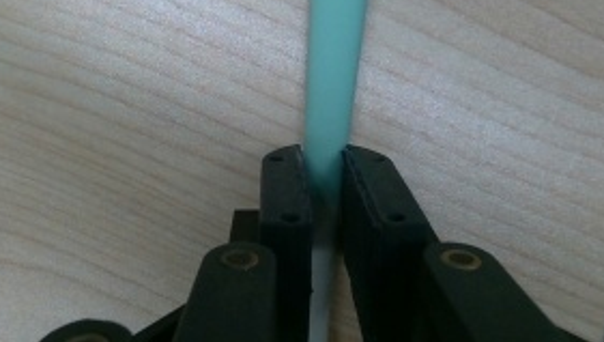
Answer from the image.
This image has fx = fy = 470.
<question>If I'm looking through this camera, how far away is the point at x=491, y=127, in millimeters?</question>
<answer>115 millimetres, roughly.</answer>
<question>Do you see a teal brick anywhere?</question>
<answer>No.</answer>
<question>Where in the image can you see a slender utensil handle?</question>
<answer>x=342, y=26</answer>
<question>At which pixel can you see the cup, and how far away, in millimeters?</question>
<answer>No cup in view, so I can't say.</answer>
